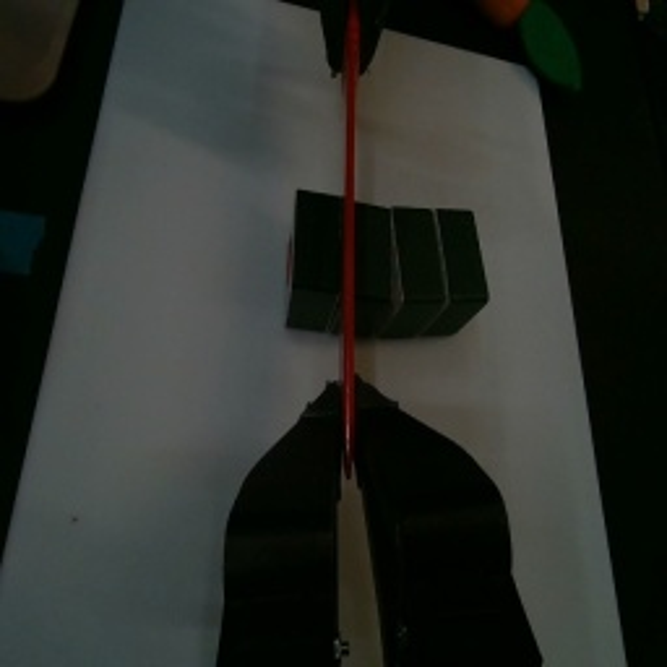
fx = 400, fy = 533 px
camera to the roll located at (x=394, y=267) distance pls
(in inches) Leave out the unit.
6.8

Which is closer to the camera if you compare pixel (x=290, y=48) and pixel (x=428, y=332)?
pixel (x=428, y=332)

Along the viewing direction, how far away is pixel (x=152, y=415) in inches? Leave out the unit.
6.7

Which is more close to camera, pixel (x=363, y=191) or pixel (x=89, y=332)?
pixel (x=89, y=332)

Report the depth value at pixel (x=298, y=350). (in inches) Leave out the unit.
7.5

